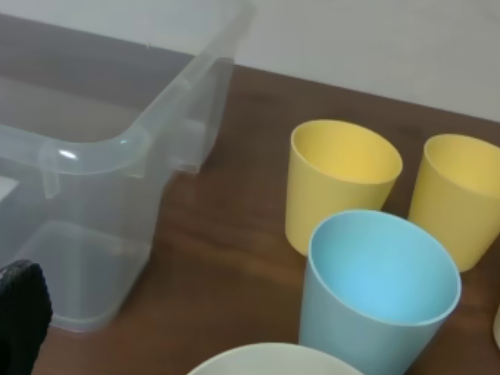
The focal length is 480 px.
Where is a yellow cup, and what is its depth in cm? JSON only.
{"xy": [347, 163], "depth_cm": 35.6}
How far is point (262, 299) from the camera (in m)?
0.306
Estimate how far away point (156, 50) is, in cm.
42.0
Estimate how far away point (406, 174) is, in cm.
46.5
